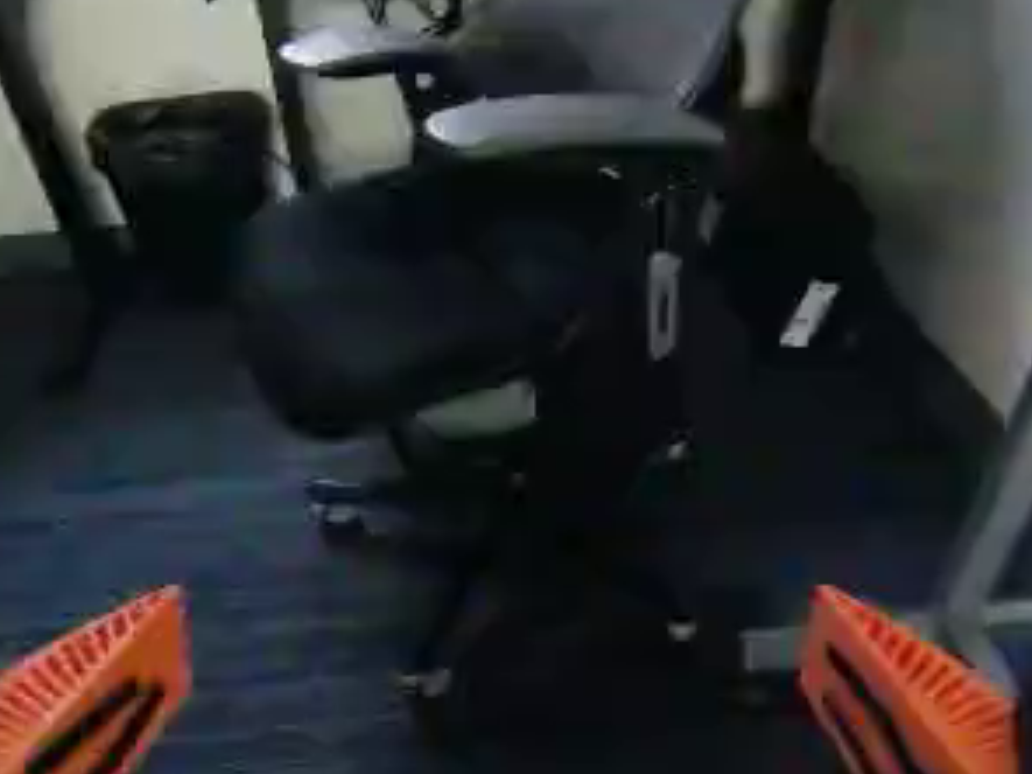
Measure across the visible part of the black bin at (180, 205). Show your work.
Physical size: about 43.2 cm
Endpoints: (180, 99), (180, 295)
Apparent size = 295 - 99 = 196 px
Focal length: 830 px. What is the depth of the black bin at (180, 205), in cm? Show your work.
Depth = focal length * physical size / apparent size = 830 * 43.2 / 196 = 182.9 cm
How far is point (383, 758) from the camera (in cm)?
106.6
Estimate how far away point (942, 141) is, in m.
1.461
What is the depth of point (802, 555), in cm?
129.0
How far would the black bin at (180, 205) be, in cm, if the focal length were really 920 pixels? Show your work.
Depth = focal length * physical size / apparent size = 920 * 43.2 / 196 = 202.8 cm
